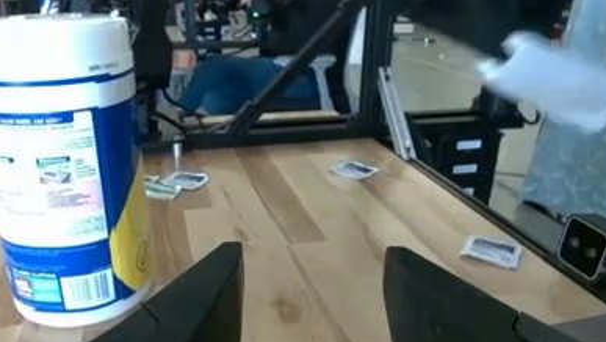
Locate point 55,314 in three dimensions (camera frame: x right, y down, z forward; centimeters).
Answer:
(-19.1, 11.0, 37.7)

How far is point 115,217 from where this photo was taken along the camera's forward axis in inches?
14.49

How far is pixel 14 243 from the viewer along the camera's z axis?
14.17 inches

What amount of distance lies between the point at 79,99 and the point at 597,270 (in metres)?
0.422

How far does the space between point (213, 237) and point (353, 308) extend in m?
0.175

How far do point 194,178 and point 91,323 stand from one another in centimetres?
30.7

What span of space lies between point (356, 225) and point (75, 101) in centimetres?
32.9

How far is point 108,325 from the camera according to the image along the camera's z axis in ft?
1.265

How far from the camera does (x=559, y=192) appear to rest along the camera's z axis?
2.113 meters

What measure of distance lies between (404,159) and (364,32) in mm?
216

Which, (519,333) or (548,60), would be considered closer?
(519,333)

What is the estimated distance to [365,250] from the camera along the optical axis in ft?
1.660

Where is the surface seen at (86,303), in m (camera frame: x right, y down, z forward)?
(-0.166, 0.101, 0.377)

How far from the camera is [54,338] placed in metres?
0.371

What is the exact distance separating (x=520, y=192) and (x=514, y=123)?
4.823 ft

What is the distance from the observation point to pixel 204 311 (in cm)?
7.2

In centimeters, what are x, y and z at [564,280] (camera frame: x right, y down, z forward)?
(23.4, 9.8, 46.1)

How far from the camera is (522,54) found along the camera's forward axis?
0.872ft

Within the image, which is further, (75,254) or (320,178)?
(320,178)

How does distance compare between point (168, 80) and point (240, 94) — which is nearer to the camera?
point (168, 80)

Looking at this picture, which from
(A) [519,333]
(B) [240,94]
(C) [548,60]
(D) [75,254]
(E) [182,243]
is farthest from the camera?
(B) [240,94]

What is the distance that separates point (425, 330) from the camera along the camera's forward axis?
3.42 inches

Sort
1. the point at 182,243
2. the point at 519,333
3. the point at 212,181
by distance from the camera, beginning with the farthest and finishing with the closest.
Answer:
the point at 212,181 > the point at 182,243 > the point at 519,333
